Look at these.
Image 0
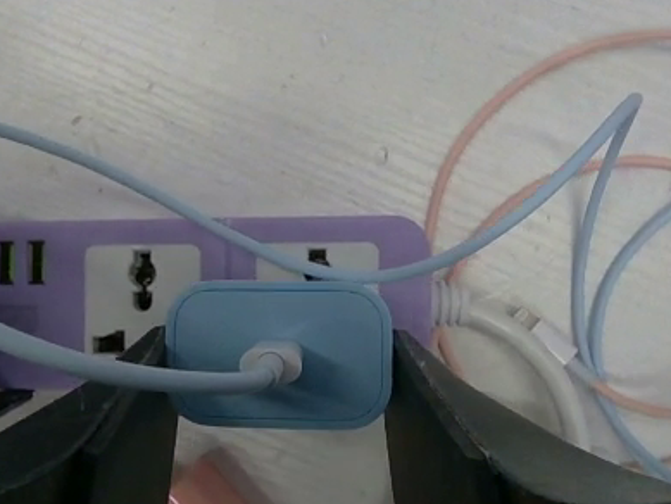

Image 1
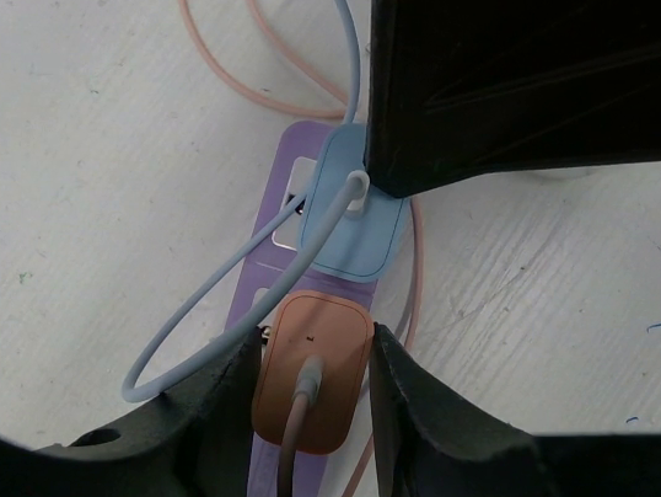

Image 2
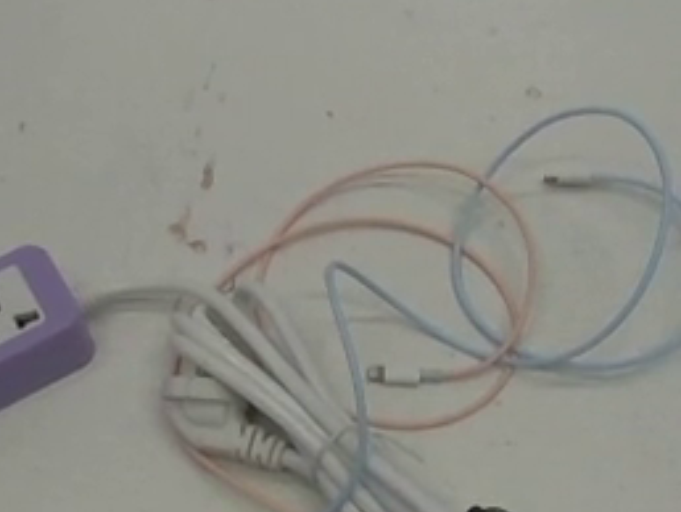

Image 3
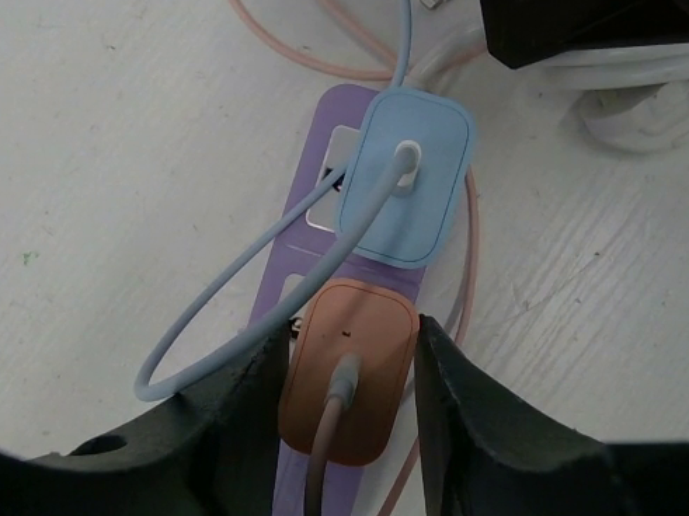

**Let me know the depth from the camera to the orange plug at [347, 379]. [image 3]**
123 millimeters

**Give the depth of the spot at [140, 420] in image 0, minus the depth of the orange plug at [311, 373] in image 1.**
-21 millimeters

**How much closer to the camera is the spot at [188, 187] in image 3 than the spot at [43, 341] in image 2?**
193 millimeters

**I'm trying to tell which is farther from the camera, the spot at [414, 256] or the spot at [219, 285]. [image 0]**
The spot at [414, 256]

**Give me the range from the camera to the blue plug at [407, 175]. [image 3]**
126 millimeters

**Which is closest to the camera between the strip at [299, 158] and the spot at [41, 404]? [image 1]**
The strip at [299, 158]

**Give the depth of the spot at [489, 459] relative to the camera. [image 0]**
80 millimeters

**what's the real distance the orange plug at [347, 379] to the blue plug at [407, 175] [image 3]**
48 millimeters

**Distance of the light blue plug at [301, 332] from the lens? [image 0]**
133 millimeters

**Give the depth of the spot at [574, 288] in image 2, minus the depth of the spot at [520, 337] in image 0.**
239 millimeters

